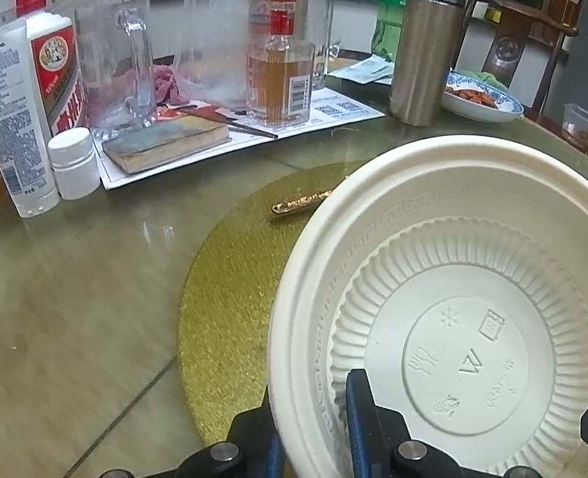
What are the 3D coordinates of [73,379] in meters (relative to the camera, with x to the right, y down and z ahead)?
(-0.132, 0.078, 0.177)

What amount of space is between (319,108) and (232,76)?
0.108 metres

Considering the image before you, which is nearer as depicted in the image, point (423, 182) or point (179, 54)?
point (423, 182)

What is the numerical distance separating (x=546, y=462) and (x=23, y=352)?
0.953 ft

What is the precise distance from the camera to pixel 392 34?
2.100ft

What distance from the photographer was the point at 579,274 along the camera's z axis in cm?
11.5

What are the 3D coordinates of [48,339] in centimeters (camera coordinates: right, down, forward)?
(-16.3, 5.9, 19.5)

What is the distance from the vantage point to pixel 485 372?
0.120 metres

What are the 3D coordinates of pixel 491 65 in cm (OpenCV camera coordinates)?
(69.5, -65.5, 109.0)

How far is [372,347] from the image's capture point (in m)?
0.126

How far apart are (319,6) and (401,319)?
0.354m

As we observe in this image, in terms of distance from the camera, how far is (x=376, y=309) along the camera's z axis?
130mm

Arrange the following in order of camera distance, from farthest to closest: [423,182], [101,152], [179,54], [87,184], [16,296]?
[179,54] > [101,152] > [87,184] > [16,296] > [423,182]

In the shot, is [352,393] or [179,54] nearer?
[352,393]

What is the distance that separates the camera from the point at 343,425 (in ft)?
0.324

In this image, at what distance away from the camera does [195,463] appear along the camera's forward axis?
6.7 centimetres

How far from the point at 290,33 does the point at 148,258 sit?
243 millimetres

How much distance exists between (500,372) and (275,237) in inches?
6.37

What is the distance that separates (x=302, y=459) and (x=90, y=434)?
147mm

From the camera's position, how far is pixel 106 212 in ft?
0.942

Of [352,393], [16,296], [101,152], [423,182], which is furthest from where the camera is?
[101,152]

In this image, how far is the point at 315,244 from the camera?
4.07 inches

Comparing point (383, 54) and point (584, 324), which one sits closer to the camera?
point (584, 324)
